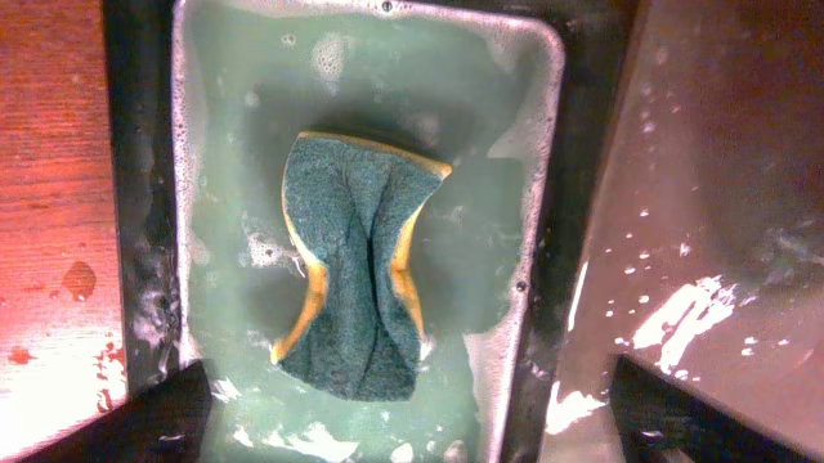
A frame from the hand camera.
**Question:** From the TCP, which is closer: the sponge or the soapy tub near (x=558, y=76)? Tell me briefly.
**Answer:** My pick is the sponge.

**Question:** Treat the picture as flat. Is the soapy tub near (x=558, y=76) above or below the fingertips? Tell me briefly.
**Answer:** The soapy tub near (x=558, y=76) appears above the fingertips in the picture.

